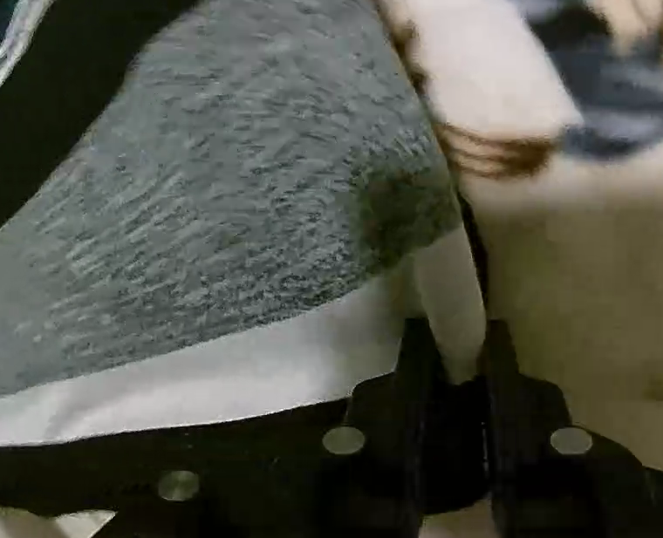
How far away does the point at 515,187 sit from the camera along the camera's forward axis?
134 millimetres

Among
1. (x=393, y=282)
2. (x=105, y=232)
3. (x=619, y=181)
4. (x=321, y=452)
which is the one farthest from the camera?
(x=105, y=232)

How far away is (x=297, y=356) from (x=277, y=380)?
0.043ft

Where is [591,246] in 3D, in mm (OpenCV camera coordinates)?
(66, -5, 127)

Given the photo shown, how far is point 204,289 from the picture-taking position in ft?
0.581

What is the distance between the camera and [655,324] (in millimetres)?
121

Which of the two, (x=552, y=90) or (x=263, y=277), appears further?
(x=263, y=277)

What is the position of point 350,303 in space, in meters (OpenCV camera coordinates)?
(0.005, 0.010, 0.156)

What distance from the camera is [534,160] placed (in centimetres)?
13.0

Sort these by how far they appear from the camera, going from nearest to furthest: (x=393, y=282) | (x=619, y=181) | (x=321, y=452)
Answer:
1. (x=321, y=452)
2. (x=619, y=181)
3. (x=393, y=282)

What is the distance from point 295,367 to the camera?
6.68 inches

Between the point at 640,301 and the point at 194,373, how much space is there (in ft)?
0.495

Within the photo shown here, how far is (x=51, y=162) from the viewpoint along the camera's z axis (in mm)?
209

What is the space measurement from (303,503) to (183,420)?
144 millimetres

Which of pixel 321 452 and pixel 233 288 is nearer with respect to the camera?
pixel 321 452

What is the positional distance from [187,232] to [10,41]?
15.9 cm

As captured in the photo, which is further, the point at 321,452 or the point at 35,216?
the point at 35,216

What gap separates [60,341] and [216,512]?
0.188 m

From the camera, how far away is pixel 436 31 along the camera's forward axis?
0.135m

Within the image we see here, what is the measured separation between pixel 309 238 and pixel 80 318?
12.1cm

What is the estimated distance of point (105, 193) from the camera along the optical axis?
0.193 m

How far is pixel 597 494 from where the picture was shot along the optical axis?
0.063m

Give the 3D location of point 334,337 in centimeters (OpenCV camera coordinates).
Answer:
(0.1, 2.0, 16.0)
